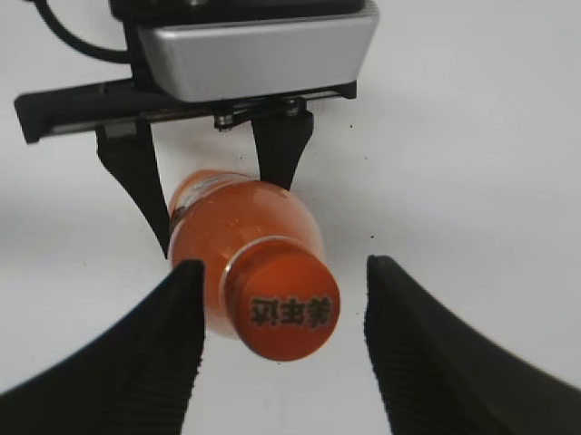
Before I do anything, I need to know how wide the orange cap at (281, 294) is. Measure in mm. 29 mm or so.
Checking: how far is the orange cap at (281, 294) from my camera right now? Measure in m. The orange cap at (281, 294) sits about 0.115 m away.
